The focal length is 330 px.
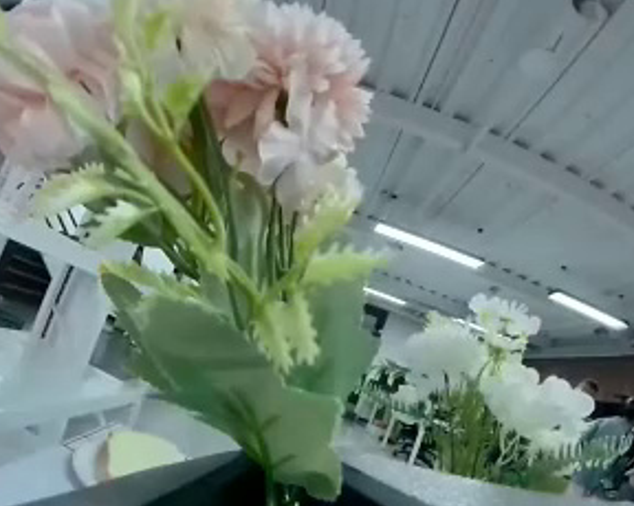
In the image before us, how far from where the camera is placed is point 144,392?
1.207 metres

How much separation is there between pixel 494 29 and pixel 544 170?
1165mm

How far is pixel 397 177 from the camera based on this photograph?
10.786 feet

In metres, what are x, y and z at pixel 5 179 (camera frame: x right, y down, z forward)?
(-3.279, -0.884, 2.663)

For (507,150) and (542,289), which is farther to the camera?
(542,289)

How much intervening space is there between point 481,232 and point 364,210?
4.473 ft

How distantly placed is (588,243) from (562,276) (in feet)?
2.995

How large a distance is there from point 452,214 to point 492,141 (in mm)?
1283

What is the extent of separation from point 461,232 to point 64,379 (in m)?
3.883

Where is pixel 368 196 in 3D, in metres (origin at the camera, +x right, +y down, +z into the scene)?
(0.598, -0.651, 3.838)

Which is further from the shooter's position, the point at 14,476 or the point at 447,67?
the point at 447,67

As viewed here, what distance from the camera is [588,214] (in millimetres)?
2578

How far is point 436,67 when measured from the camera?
2.018 meters

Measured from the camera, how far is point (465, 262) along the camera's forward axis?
3.747 metres

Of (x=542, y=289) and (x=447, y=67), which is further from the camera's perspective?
(x=542, y=289)

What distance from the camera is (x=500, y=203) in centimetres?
302.6

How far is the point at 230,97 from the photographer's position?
0.089 m

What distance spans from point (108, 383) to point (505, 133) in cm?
290.3

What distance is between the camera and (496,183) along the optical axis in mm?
2812

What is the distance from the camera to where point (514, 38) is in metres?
1.618

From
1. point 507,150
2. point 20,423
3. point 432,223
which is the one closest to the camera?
point 20,423

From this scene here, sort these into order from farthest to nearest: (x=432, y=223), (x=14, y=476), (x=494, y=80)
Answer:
(x=432, y=223), (x=494, y=80), (x=14, y=476)

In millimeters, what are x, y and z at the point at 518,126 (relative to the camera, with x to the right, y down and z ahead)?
(1448, -923, 2186)
